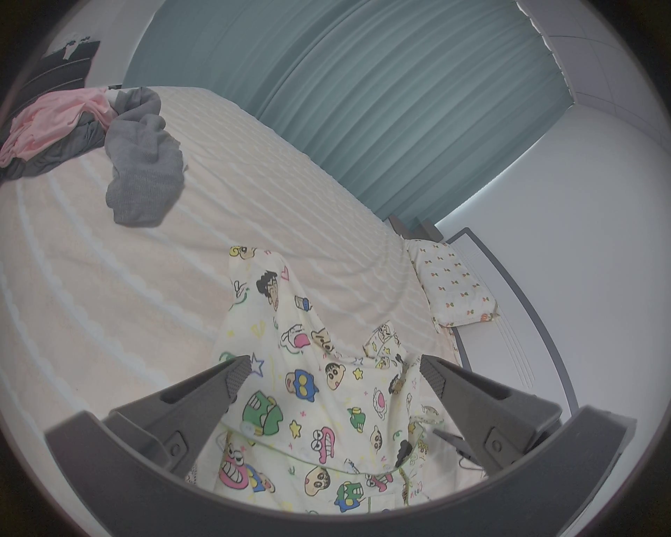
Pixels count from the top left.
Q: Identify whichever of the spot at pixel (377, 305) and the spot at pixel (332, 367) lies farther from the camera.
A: spot at pixel (377, 305)
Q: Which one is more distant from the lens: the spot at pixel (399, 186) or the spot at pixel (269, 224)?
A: spot at pixel (399, 186)
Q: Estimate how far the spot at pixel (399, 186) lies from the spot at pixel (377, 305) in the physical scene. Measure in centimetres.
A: 120.4
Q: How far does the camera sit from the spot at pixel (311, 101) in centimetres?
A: 93.3
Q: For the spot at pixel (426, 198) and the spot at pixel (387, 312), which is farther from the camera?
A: spot at pixel (426, 198)
